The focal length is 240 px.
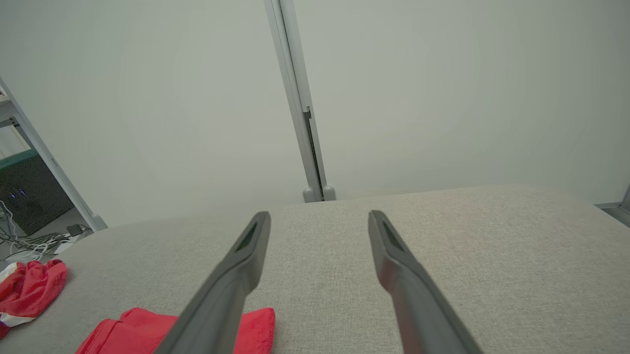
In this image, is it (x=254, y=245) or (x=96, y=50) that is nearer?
(x=254, y=245)

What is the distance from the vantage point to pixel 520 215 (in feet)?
1.144

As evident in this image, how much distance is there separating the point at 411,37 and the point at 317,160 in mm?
414

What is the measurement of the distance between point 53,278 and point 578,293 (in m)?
0.716

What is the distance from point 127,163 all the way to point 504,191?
3.761 ft

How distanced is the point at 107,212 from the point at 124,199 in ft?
0.485

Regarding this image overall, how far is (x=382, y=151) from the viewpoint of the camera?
0.751 metres

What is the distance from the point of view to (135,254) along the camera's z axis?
1.451 ft

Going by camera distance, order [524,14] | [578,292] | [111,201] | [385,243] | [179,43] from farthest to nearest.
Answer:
[111,201], [179,43], [524,14], [578,292], [385,243]

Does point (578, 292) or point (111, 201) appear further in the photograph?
point (111, 201)

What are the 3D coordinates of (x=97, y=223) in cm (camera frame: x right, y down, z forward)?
(-97.2, 11.9, 106.5)

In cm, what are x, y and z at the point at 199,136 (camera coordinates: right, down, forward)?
(-38.4, -20.0, 80.6)

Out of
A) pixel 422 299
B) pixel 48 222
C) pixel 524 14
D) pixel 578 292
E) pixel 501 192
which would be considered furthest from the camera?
pixel 48 222

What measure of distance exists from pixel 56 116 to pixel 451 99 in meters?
1.310

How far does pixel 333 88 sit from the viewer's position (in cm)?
67.7

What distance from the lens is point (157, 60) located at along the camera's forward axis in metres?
0.700

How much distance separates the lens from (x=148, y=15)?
0.642 m

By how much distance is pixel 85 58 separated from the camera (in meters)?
0.719

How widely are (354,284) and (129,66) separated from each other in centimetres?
89.9

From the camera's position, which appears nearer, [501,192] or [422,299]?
[422,299]

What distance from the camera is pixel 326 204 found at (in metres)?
0.492

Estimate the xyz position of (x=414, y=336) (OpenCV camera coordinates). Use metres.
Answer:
(0.026, 0.036, 0.062)

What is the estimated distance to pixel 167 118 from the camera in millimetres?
788
